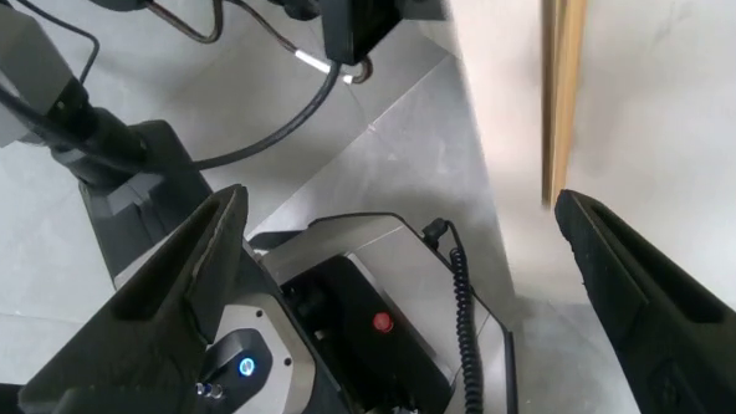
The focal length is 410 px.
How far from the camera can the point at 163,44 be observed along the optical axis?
636 millimetres

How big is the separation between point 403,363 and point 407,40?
65.9cm

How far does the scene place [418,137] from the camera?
3.025 ft

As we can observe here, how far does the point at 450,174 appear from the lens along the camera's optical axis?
859mm

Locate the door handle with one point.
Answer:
(563, 87)

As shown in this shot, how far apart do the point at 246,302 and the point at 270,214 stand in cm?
46.4

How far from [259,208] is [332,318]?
38.4 cm

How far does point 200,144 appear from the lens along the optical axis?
78.0cm

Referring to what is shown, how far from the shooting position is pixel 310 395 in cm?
56.1

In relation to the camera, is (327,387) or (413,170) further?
(413,170)

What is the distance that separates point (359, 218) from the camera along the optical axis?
90.9 cm

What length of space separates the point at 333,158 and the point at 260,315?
506 millimetres

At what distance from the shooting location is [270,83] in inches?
30.61

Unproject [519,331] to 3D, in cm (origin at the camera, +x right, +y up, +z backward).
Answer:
(26.3, -21.7, -70.4)

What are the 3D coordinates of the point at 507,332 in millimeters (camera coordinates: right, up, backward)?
(245, -221, -711)

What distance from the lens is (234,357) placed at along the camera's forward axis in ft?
1.75

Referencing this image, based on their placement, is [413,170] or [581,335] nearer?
[581,335]
